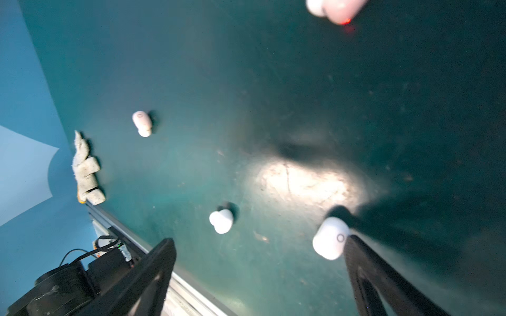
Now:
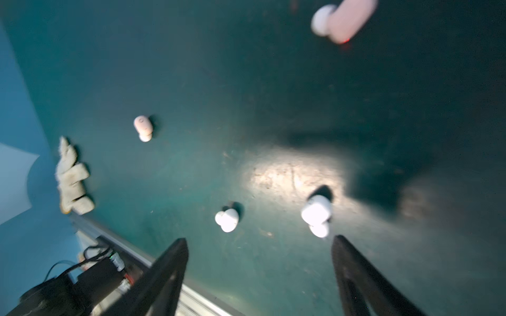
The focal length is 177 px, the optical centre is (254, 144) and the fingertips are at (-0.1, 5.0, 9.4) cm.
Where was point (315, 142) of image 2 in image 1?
[312, 141]
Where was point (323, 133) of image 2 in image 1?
[321, 131]
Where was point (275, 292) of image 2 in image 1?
[271, 299]
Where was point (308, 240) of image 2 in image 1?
[304, 248]
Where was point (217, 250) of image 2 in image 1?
[213, 251]
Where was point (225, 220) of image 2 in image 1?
[219, 220]
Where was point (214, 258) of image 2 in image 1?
[211, 259]
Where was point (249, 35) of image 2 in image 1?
[241, 21]
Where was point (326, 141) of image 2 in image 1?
[325, 140]
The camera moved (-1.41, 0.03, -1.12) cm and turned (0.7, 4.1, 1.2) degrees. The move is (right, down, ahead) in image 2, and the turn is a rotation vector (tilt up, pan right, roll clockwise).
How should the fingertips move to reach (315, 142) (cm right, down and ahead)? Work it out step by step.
Match in image 1: (312, 141)
Lens distortion: small
Without the rotation = (312, 141) rotated by (-0.7, -4.1, -1.2) degrees = (298, 142)
Parallax in x = 298 - 315 = -17 px
Pixels from centre = 298 - 254 = 44 px
Depth = (focal length * move right - pixels from centre * move ahead) / parallax = (177 * (-1.41) - 44 * (-1.12)) / (-17) = (-249.57 - (-49.28)) / (-17) = -200.29 / (-17) = 11.8 cm
Right of the camera = (x - centre x) * depth / focal length = (315 - 254) * 11.8 / 177 = 4.1 cm
Down from the camera = (y - centre y) * depth / focal length = (142 - 144) * 11.8 / 177 = -0.1 cm
From the fingertips = (right, down, depth) - fingertips = (4.1, -0.1, 11.8) - (-0.1, 5.0, 9.4) = (4.2, -5.1, 2.4) cm
If I closed now, would that point be between the fingertips? no
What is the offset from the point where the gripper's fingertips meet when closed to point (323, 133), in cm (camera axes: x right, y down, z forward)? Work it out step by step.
Match in image 1: (321, 131)
Lens distortion: small
Without the rotation = (321, 131) rotated by (-0.7, -4.1, -1.2) degrees = (307, 132)
Parallax in x = 307 - 323 = -16 px
Pixels from centre = 307 - 254 = 53 px
Depth = (focal length * move right - pixels from centre * move ahead) / parallax = (177 * (-1.41) - 53 * (-1.12)) / (-16) = (-249.57 - (-59.36)) / (-16) = -190.21 / (-16) = 11.9 cm
Right of the camera = (x - centre x) * depth / focal length = (323 - 254) * 11.9 / 177 = 4.6 cm
Down from the camera = (y - centre y) * depth / focal length = (133 - 144) * 11.9 / 177 = -0.7 cm
From the fingertips = (right, down, depth) - fingertips = (4.6, -0.7, 11.9) - (-0.1, 5.0, 9.4) = (4.7, -5.7, 2.5) cm
If I closed now, would that point be between the fingertips? no
